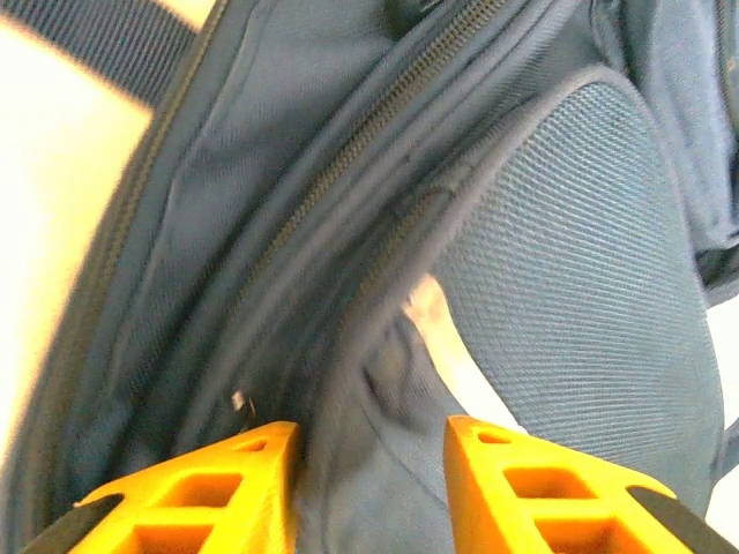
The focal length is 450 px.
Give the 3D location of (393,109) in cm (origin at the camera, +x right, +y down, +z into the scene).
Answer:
(0.6, -3.5, 9.5)

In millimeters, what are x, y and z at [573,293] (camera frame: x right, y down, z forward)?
(58, 5, 125)

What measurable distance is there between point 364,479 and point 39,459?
0.212ft

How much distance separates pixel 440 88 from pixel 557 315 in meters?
0.069

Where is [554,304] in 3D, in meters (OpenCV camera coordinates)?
(0.052, 0.008, 0.122)

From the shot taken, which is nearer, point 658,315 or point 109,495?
point 109,495

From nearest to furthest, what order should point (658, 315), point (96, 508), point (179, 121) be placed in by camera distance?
point (96, 508)
point (179, 121)
point (658, 315)

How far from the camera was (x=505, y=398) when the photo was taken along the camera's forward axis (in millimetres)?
121

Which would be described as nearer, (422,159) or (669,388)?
(422,159)

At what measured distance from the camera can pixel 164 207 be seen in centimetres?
8.4

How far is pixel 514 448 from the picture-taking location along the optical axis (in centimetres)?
7.5

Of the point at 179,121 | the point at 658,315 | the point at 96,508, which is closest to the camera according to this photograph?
the point at 96,508

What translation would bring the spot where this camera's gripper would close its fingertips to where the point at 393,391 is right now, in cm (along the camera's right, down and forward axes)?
(0.6, -0.7, 0.9)

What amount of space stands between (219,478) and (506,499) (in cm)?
4.4

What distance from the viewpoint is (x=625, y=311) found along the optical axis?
140 mm

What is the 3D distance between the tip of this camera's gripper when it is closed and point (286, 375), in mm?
22

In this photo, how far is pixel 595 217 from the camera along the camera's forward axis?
0.121m

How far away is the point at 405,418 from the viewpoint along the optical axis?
105mm

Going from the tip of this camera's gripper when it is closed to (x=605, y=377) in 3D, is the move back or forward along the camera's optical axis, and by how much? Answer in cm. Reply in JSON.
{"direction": "forward", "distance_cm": 4.7}

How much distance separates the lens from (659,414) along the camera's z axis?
0.165 m

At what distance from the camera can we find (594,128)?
11.3cm

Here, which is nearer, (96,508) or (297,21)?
(96,508)

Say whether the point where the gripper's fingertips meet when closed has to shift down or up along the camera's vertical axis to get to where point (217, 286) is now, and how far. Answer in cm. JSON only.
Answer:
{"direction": "up", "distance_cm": 3.2}

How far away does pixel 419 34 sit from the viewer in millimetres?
97

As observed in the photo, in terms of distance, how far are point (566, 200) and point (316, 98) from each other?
6.7cm

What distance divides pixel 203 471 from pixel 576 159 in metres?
0.107

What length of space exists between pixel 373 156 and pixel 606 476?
2.75 inches
